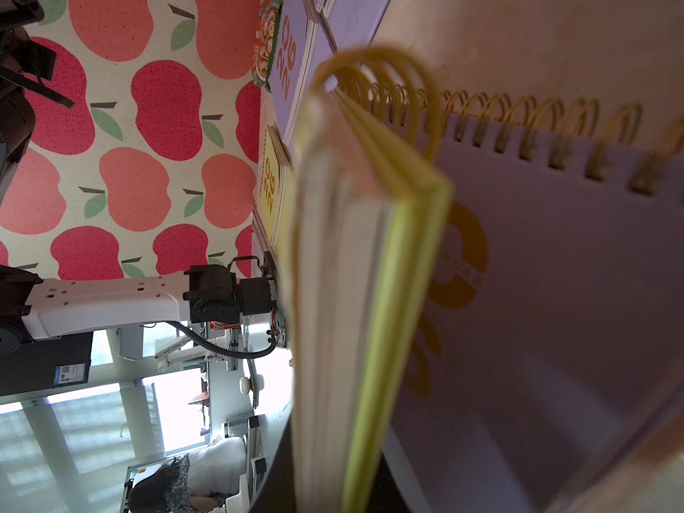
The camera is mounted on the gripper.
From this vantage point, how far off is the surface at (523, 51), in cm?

11.6 centimetres

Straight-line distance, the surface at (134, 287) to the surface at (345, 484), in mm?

442 millimetres

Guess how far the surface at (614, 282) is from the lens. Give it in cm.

9.6 centimetres

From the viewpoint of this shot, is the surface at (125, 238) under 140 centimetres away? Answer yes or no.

Yes

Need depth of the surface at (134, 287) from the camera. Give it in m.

0.393 metres

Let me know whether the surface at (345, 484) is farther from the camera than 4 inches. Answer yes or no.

No

